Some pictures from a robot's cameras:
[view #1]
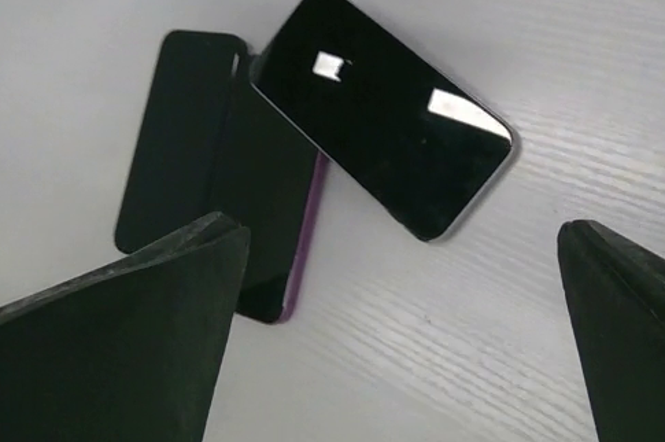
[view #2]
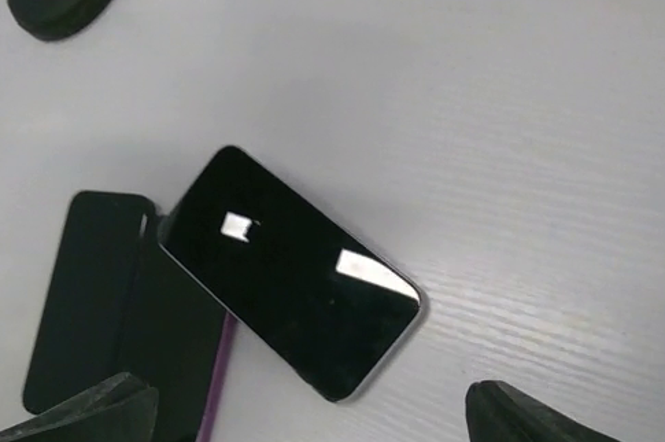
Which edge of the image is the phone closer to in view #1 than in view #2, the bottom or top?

Top

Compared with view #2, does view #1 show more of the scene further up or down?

Down

